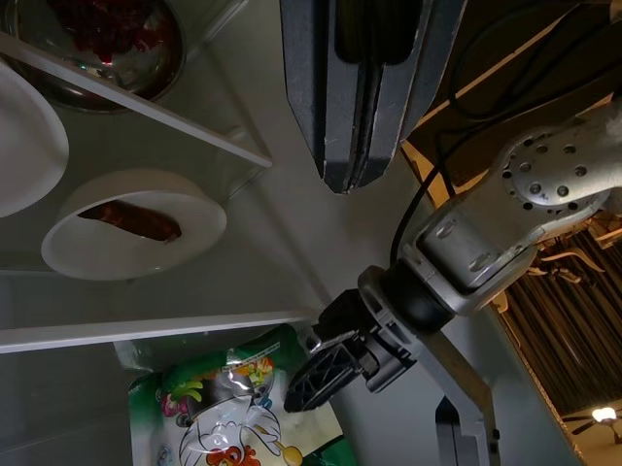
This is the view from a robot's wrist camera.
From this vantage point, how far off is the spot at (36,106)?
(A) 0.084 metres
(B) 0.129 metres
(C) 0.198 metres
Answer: C
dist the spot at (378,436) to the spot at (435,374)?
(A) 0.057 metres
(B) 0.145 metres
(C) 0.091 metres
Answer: B
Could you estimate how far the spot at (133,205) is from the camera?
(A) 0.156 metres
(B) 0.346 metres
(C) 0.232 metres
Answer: B
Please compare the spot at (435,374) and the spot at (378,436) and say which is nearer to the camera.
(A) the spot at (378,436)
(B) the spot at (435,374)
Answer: B
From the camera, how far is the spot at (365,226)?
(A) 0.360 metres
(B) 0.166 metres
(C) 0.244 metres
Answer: A
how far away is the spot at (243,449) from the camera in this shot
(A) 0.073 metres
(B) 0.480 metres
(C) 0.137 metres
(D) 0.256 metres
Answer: D
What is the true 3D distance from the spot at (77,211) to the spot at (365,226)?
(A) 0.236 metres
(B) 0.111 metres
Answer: A
